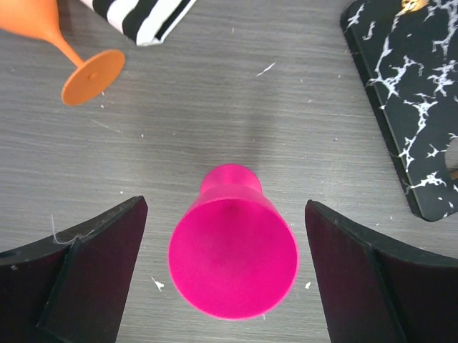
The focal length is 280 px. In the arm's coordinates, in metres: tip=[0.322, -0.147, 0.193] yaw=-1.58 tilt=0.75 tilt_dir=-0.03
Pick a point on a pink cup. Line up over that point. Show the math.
Pink cup: pixel (218, 253)
Where the gripper would land: (224, 167)
Error right in the picture ≈ -0.004 m
Error up in the picture ≈ -0.057 m
Picture right, in the arm's axes = (cos(yaw), sin(yaw)) = (cos(-1.58), sin(-1.58)) = (-0.009, -1.000)
Picture up, in the arm's axes = (-sin(yaw), cos(yaw)) = (1.000, -0.009)
Move = error right × picture right + error up × picture up = -0.004 × (-0.009, -1.000) + (-0.057) × (1.000, -0.009) = (-0.057, 0.005) m
New position = tip + move = (0.322, -0.147) + (-0.057, 0.005) = (0.265, -0.142) m
Distance to move = √((-0.057)² + 0.005²) = 0.057 m
Lined up before the move (within 0.02 m)? 0.057 ≥ 0.02, so no
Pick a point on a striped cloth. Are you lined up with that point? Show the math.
Striped cloth: pixel (145, 21)
Where the gripper would land: (224, 167)
Error right in the picture ≈ -0.080 m
Error up in the picture ≈ 0.152 m
Picture right, in the arm's axes = (cos(yaw), sin(yaw)) = (cos(-1.58), sin(-1.58)) = (-0.009, -1.000)
Picture up, in the arm's axes = (-sin(yaw), cos(yaw)) = (1.000, -0.009)
Move = error right × picture right + error up × picture up = -0.080 × (-0.009, -1.000) + 0.152 × (1.000, -0.009) = (0.153, 0.079) m
New position = tip + move = (0.322, -0.147) + (0.153, 0.079) = (0.475, -0.068) m
Distance to move = √(0.153² + 0.079²) = 0.172 m
Lined up (within 0.02 m)? 0.172 ≥ 0.02, so no
